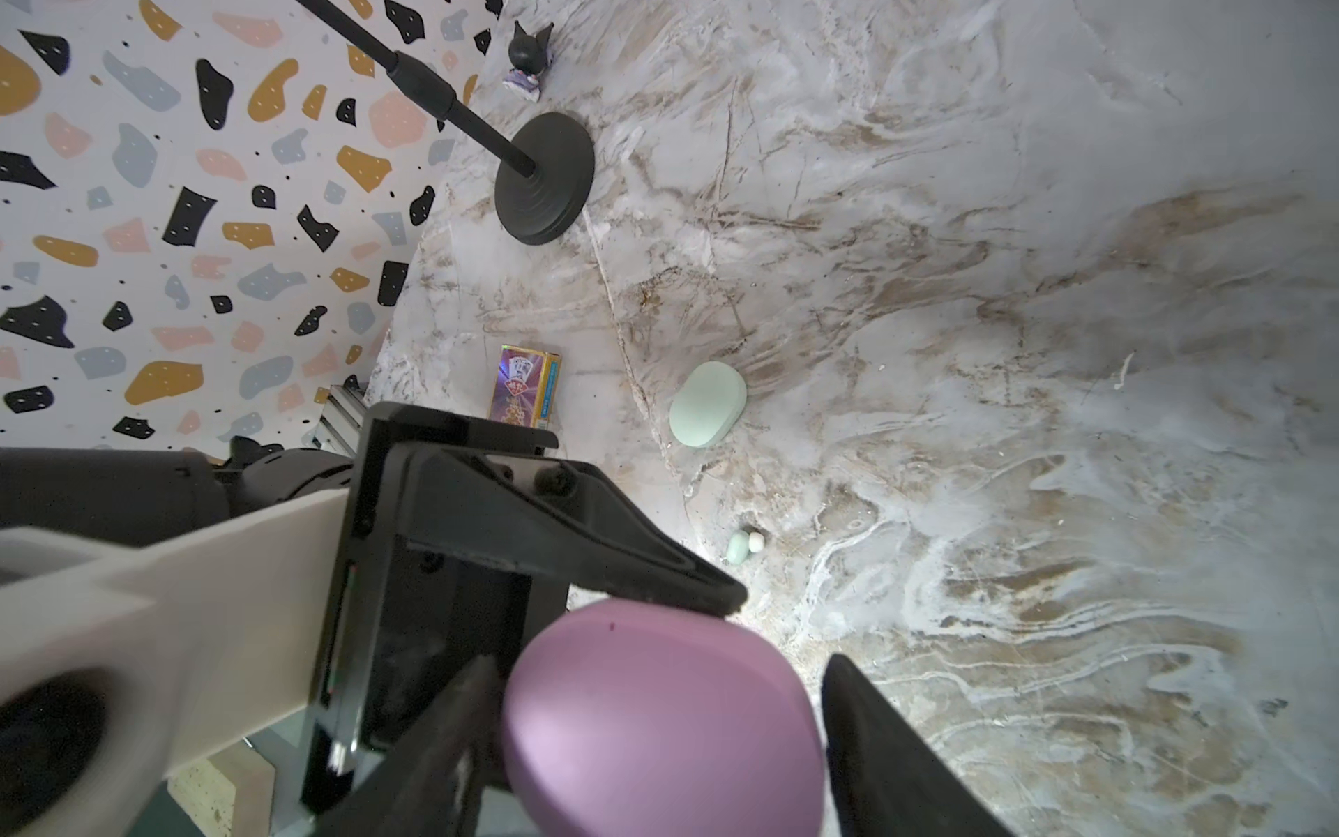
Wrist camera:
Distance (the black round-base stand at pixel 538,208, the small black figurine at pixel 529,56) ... 14 cm.
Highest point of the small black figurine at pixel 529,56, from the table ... 3 cm.
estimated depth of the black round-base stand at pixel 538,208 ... 43 cm.
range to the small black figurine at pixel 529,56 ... 45 cm.
